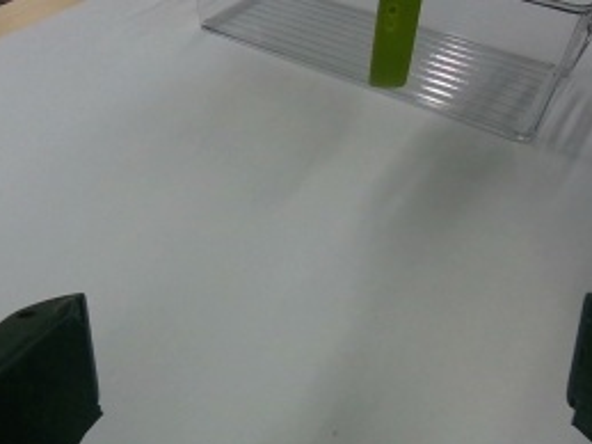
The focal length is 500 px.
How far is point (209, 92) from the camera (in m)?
0.320
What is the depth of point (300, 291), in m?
0.222
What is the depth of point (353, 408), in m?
0.188
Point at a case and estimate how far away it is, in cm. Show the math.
Pixel: (394, 44)
Edges: (372, 39), (413, 46)
Apparent size = √((413 − 372)² + (46 − 39)²) = 42 px
Physical size ≈ 1.5 cm
Distance from the camera = focal length × physical size ÷ apparent size = 500 × 1.5 ÷ 42 = 17.9 cm
